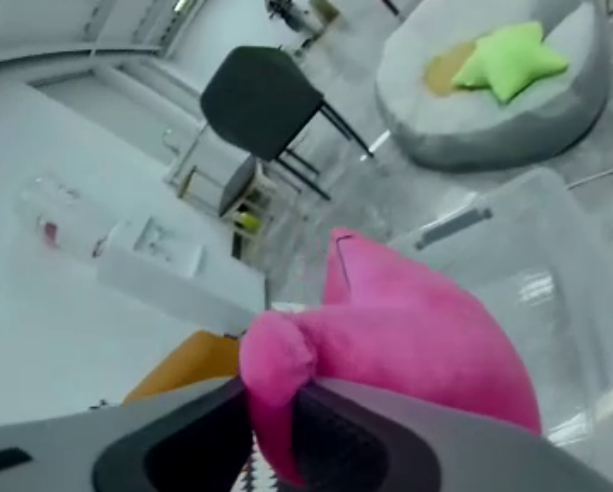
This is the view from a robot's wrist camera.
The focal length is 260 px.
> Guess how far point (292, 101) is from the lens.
99.6 centimeters
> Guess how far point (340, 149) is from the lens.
163.3 centimeters
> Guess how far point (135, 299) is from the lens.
108.4 centimeters
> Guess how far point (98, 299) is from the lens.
93.0 centimeters
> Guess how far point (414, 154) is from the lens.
102.6 centimeters
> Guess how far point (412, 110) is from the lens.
94.3 centimeters
